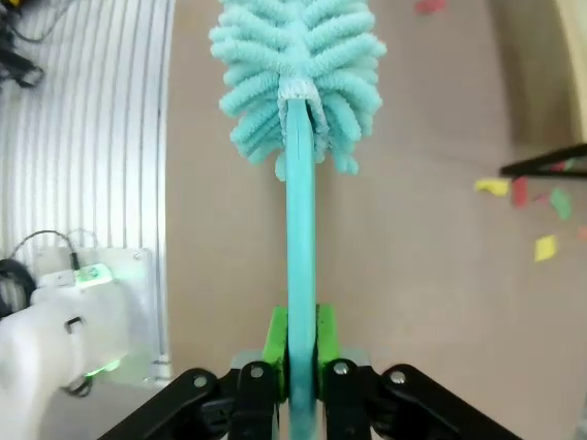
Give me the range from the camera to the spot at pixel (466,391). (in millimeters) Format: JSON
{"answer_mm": 399}
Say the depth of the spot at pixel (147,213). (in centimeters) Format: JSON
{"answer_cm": 56.4}
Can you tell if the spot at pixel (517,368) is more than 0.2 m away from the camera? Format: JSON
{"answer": true}
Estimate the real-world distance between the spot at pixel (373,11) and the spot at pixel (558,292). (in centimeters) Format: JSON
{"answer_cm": 42.2}
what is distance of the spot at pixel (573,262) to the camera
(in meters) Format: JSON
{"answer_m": 0.387}
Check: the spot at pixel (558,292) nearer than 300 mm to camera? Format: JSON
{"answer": false}
